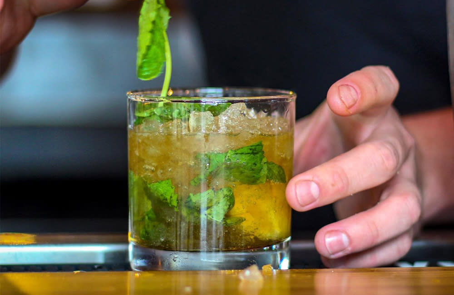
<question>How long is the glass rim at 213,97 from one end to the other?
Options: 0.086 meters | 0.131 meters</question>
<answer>0.086 meters</answer>
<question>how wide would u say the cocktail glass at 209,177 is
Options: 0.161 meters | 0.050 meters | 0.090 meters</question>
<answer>0.090 meters</answer>
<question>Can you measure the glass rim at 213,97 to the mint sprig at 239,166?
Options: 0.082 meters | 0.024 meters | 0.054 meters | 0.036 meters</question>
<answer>0.036 meters</answer>
